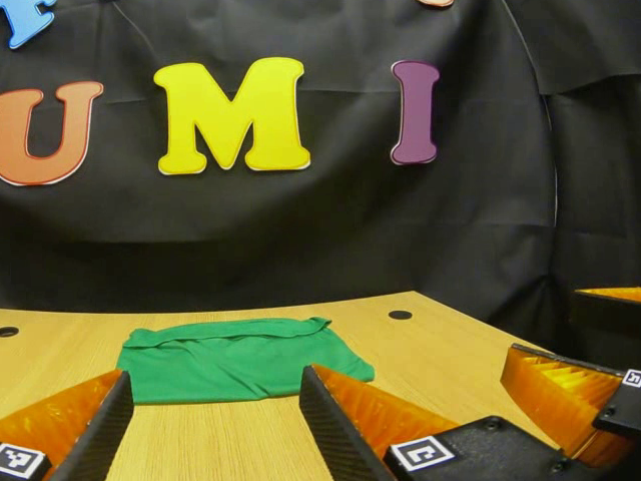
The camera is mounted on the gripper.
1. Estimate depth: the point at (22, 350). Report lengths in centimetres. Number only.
34
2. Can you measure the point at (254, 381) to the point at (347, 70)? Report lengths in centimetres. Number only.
74
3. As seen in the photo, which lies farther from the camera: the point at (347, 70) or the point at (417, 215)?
point at (417, 215)
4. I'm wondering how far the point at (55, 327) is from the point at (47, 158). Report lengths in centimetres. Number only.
42
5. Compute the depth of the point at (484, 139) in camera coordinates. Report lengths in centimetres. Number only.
81
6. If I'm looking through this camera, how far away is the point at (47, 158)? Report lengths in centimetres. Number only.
47
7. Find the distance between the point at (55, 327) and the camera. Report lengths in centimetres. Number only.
45
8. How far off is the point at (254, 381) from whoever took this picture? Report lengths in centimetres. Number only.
40
